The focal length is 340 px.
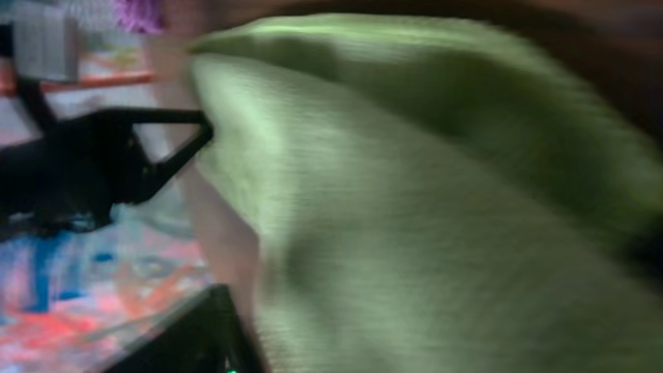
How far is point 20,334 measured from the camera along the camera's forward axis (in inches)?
41.26

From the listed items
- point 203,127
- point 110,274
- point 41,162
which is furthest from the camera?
point 110,274

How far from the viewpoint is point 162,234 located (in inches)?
46.19

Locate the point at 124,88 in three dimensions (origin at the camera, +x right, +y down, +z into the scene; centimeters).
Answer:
(-60.1, -28.5, 98.5)

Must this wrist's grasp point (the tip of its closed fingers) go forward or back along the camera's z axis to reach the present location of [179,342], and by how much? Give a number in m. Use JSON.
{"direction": "back", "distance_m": 0.033}

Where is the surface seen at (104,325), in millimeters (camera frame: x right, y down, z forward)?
(-787, 495, 1168)

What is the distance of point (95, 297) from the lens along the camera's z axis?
1126mm

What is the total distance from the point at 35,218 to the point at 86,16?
95.4 centimetres

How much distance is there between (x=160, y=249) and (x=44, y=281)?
1.093 feet

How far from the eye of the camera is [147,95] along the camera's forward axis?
1.017m

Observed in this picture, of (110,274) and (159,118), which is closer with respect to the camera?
(159,118)

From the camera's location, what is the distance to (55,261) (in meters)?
1.037

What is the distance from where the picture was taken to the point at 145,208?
1.120m

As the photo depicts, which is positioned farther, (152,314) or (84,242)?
(152,314)

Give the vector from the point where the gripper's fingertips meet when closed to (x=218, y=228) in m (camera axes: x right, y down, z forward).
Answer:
(-0.146, 0.023, 0.350)

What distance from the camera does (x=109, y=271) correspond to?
1125mm

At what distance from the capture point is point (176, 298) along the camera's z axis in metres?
1.263

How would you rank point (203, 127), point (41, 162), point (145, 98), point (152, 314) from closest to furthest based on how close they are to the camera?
point (41, 162) < point (203, 127) < point (145, 98) < point (152, 314)

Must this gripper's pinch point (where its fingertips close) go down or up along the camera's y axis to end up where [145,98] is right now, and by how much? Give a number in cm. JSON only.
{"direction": "up", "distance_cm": 29.7}

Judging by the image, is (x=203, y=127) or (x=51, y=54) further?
(x=203, y=127)

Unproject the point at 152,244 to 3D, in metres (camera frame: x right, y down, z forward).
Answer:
(-0.613, 0.206, 1.168)

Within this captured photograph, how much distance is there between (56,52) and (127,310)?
1256 mm

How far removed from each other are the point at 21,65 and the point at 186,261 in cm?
115.6

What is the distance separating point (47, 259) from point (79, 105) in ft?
1.607

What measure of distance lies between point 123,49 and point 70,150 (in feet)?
3.096

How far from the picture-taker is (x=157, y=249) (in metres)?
1.179

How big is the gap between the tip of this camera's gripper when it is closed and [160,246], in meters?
1.251
